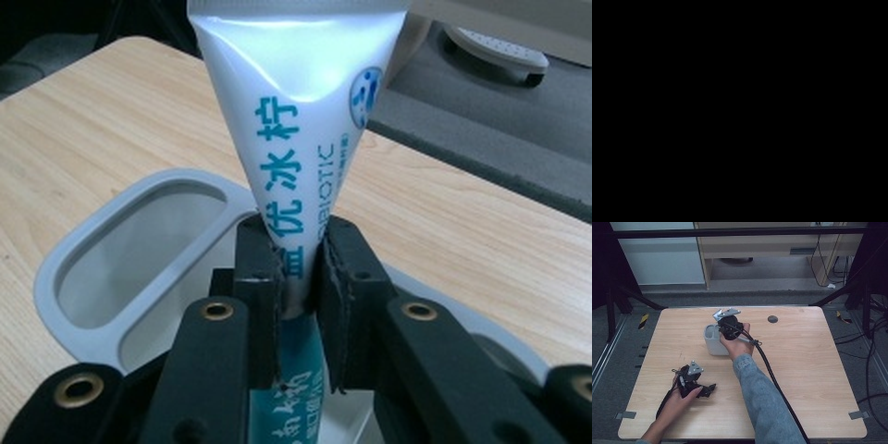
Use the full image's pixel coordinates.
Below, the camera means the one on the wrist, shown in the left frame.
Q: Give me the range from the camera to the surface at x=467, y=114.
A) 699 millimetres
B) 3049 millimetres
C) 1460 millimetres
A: C
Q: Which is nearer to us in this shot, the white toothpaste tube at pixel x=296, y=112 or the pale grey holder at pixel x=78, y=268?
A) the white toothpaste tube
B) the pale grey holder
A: A
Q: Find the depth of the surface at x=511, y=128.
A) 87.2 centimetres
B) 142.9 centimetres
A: B
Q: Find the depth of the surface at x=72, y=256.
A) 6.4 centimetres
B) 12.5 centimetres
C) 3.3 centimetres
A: B
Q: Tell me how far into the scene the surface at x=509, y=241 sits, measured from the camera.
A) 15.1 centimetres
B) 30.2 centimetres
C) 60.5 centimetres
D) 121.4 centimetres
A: B
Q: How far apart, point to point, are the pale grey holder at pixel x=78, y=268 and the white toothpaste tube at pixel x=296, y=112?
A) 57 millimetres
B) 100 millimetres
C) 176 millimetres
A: B
